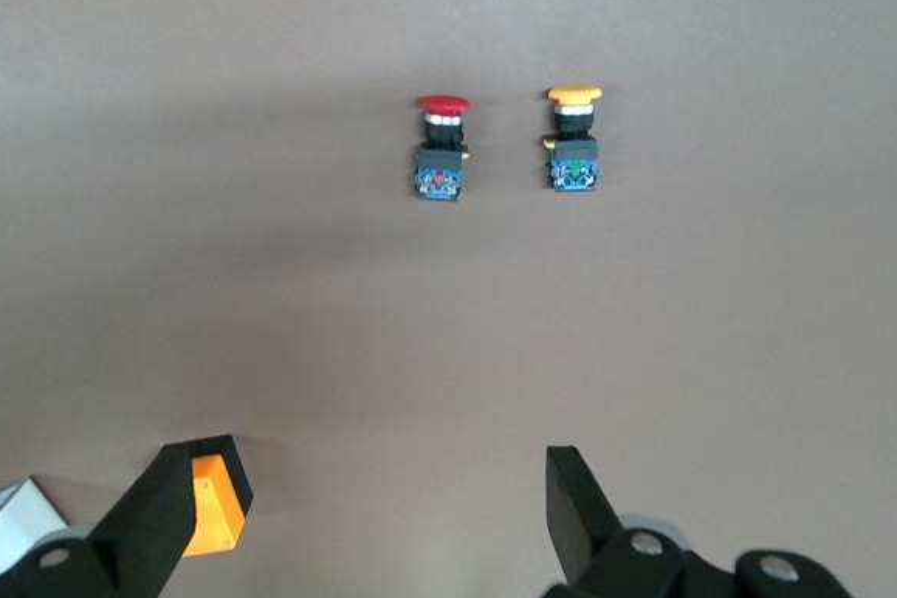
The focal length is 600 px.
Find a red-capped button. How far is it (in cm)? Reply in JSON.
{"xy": [448, 106], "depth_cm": 43.9}
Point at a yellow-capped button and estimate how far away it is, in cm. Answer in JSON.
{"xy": [569, 95], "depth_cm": 43.6}
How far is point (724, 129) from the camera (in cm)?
46.6
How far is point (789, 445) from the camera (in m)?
0.551
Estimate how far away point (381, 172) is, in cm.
48.7
